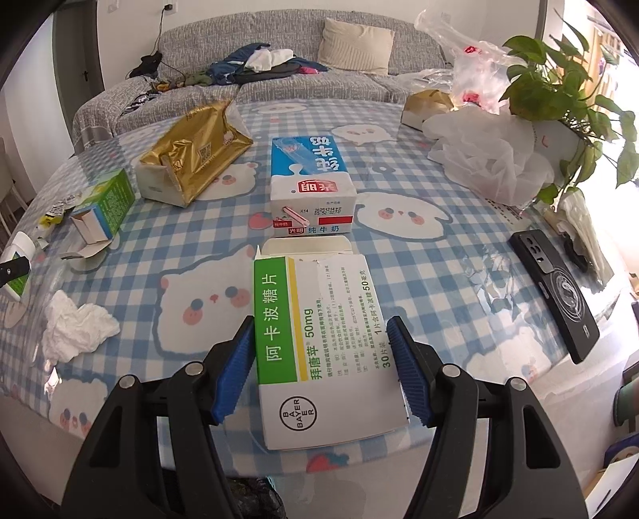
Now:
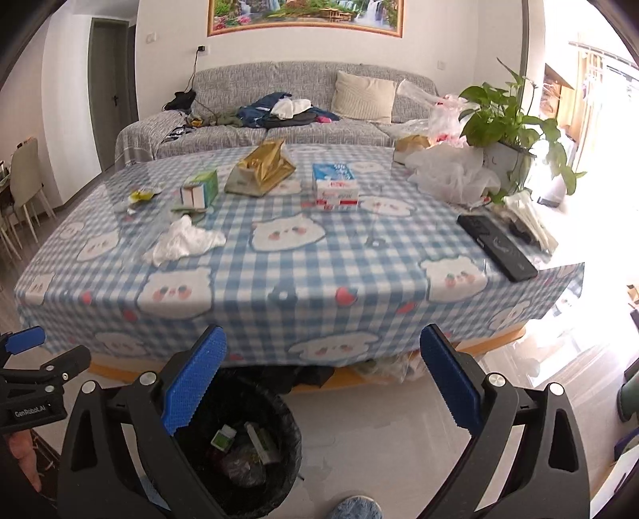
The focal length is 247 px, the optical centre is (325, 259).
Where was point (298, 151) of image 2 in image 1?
[265, 112]
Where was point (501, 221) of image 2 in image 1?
[555, 235]
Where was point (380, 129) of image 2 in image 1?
[376, 81]
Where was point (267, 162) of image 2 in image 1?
[200, 142]
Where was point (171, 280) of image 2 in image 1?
[69, 394]
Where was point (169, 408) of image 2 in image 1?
on the gripper
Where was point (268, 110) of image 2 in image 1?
[242, 63]
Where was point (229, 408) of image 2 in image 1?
hidden
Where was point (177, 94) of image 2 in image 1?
[143, 59]
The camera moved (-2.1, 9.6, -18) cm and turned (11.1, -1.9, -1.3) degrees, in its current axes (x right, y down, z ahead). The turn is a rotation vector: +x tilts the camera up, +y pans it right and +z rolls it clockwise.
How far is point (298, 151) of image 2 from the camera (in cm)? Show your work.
Same point in image 1: (265, 112)
Lens distortion: too large to triangulate
Depth by eye ≈ 64.2 cm
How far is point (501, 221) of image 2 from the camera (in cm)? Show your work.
Same point in image 1: (555, 235)
Lens distortion: too large to triangulate
Depth by eye ≈ 41.4 cm
